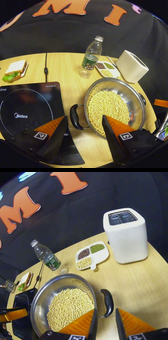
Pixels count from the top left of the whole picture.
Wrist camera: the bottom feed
point column 86, row 224 distance from lens (centimeters)	60.9
point column 118, row 269 depth from viewpoint (centimeters)	32.6
the pot at column 46, row 295 observed depth (centimeters)	33.5
point column 107, row 231 depth (from camera) (centimeters)	26.2
camera range to point column 47, row 277 (centimeters)	50.4
